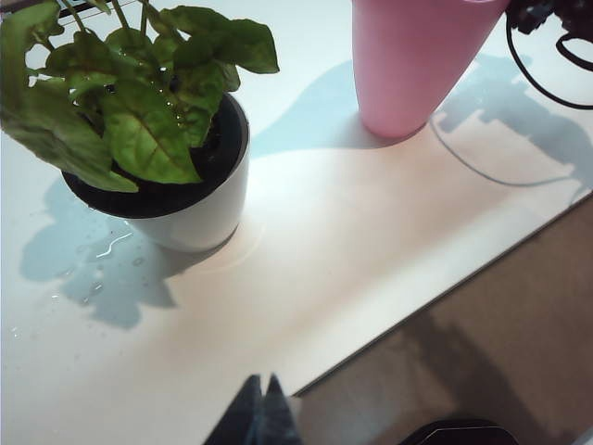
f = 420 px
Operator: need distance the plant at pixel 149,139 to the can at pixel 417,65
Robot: About 0.251 meters
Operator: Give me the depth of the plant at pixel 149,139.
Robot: About 0.237 meters
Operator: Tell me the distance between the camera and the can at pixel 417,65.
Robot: About 0.376 meters
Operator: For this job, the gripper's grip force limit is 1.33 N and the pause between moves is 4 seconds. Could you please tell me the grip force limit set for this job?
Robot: 1.33 N
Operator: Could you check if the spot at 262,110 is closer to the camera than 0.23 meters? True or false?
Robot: False
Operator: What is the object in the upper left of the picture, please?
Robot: A leafy green potted plant
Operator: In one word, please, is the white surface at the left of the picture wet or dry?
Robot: Wet
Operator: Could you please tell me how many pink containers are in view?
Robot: There is one pink container.
